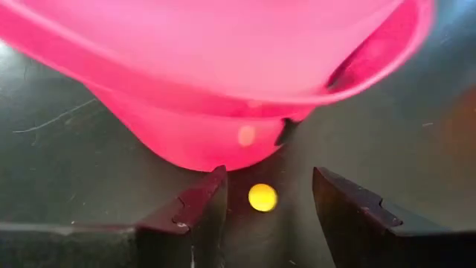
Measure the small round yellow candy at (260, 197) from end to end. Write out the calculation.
Physical size ≈ 1.6 cm
Endpoints: (248, 197), (277, 197)
Size in pixels = 277 - 248 = 29 px
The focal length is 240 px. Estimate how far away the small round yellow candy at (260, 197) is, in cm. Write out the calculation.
Distance from the camera = focal length × physical size / size in pixels = 240 × 1.6 / 29 = 13.2 cm
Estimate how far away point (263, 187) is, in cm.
12.9
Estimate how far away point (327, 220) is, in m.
0.088
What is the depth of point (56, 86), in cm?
15.4
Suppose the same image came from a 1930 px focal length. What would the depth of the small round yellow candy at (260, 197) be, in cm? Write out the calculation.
Distance from the camera = focal length × physical size / size in pixels = 1930 × 1.6 / 29 = 106.5 cm
